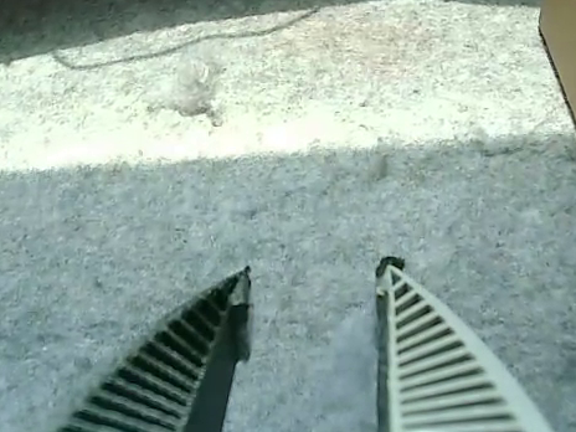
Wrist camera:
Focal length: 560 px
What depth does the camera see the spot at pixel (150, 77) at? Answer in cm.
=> The z-distance from the camera to the spot at pixel (150, 77) is 28.5 centimeters.
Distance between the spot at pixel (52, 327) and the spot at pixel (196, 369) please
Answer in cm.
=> The spot at pixel (196, 369) lies at a distance from the spot at pixel (52, 327) of about 14.2 centimeters.
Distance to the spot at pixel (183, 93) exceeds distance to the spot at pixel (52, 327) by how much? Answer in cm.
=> Relative to the camera, the spot at pixel (183, 93) is deeper than the spot at pixel (52, 327) by 5.7 centimeters.
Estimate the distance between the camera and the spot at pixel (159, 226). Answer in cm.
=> The spot at pixel (159, 226) is at a depth of 23.7 centimeters.
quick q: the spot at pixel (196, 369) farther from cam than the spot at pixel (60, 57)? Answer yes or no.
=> No.
